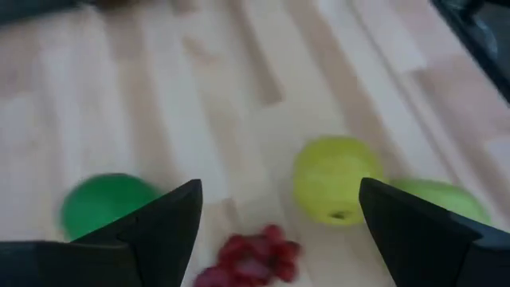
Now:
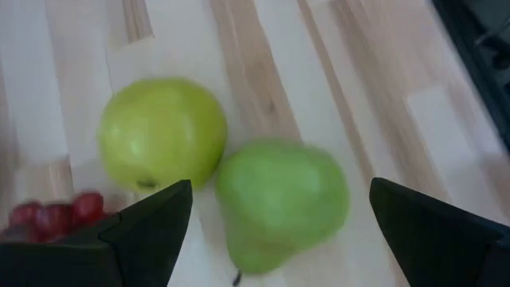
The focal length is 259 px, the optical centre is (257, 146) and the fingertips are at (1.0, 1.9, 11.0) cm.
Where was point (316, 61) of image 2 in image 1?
[413, 116]
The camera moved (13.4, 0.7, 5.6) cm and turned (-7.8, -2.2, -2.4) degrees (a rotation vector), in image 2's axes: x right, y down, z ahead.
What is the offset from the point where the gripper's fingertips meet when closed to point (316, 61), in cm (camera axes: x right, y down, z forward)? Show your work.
In image 1: (413, 116)
Lens distortion: small
With the camera's turn undone = (413, 116) rotated by (7.8, 2.2, 2.4) degrees = (433, 85)
Disparity in x = 433 − 316 = 117 px
Pixels from centre = 433 − 257 = 176 px
Depth = (focal length × move right − pixels from centre × move ahead) / disparity = (259 × 13.4 − 176 × 5.6) / 117 = (3470.6 − 985.6) / 117 = 2485 / 117 = 21.2 cm
Right of the camera = (x − centre x) × depth / focal length = (316 − 257) × 21.2 / 259 = 4.8 cm
Down from the camera = (y − centre y) × depth / focal length = (61 − 146) × 21.2 / 259 = -7.0 cm
Offset = (right, down, depth) − fingertips = (4.8, -7.0, 21.2) − (1.0, 1.9, 11.0) = (3.8, -8.9, 10.2) cm
Between the fingers? no
